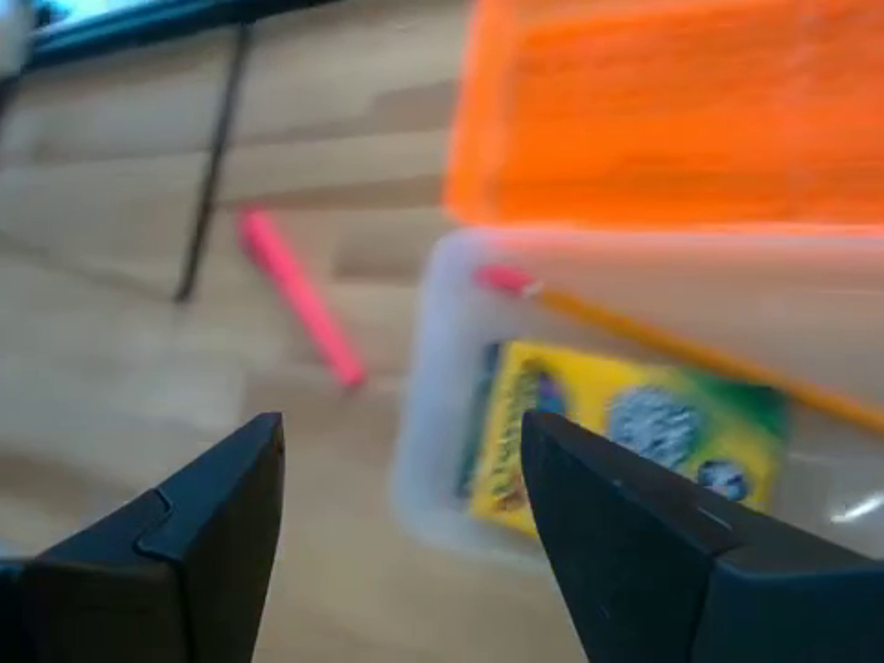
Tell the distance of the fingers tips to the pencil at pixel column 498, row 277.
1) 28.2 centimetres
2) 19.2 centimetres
2
